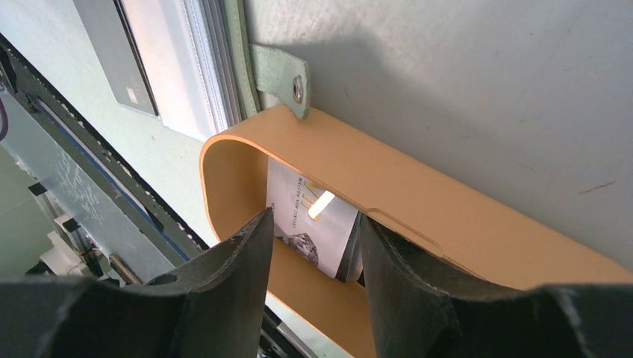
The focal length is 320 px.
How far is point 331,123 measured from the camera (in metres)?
0.141

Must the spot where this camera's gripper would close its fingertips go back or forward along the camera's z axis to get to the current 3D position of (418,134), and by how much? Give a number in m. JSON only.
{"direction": "back", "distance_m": 0.024}

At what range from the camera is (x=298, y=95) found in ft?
0.436

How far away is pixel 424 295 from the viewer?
6.2 centimetres

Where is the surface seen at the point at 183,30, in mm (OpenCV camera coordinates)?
(-65, -71, 152)

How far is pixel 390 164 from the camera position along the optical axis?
0.125 metres

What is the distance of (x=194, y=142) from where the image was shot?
231 millimetres

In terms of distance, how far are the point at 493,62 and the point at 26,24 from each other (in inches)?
15.80

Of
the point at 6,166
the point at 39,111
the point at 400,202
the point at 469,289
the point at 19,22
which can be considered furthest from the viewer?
the point at 6,166

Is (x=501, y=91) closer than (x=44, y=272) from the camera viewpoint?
Yes

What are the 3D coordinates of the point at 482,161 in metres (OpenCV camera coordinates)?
(0.059, -0.006, 0.116)

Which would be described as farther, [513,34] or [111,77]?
[111,77]

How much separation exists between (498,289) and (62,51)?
373 mm

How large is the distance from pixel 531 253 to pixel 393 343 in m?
0.054

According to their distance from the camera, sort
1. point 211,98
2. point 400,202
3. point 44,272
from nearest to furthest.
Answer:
point 400,202 < point 211,98 < point 44,272

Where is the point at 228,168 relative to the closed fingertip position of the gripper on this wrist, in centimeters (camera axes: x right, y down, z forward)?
(-4.5, -2.3, 1.5)

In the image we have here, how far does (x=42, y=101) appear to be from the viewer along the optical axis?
1.310 feet

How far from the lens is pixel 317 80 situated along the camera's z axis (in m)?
0.139

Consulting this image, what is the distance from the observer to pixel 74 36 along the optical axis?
25.5 centimetres

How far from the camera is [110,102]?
11.12 inches

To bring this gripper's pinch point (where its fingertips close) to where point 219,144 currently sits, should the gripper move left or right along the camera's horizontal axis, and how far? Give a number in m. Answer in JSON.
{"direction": "left", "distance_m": 0.042}

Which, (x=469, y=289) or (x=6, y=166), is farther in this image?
(x=6, y=166)

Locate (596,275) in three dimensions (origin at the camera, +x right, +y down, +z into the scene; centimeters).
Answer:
(8.7, 3.0, 10.0)

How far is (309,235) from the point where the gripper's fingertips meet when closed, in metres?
0.030

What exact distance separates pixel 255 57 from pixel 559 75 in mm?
120

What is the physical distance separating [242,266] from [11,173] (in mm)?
1703

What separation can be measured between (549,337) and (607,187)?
91 mm
